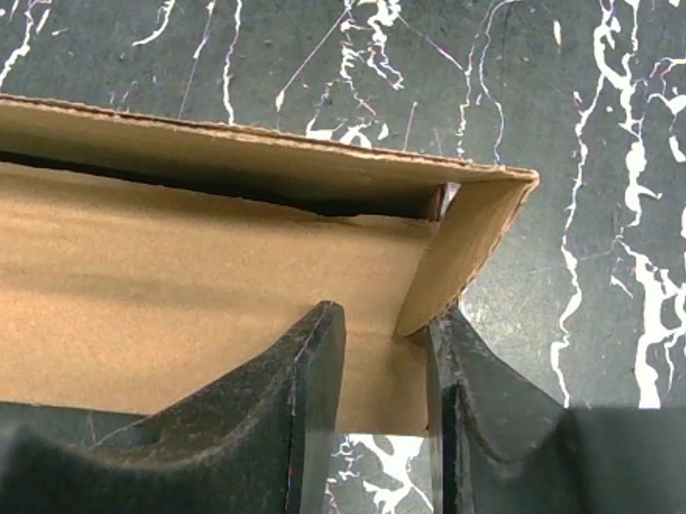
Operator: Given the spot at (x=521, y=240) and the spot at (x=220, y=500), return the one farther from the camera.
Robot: spot at (x=521, y=240)
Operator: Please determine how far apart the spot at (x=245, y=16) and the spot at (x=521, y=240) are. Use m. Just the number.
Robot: 0.132
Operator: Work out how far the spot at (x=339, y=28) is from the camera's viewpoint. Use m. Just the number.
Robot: 0.254
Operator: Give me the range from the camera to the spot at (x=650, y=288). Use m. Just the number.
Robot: 0.256
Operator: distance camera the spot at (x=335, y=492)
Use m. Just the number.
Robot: 0.234
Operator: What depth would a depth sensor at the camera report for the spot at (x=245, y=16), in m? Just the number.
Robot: 0.250
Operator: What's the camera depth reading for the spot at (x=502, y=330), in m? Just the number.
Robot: 0.247
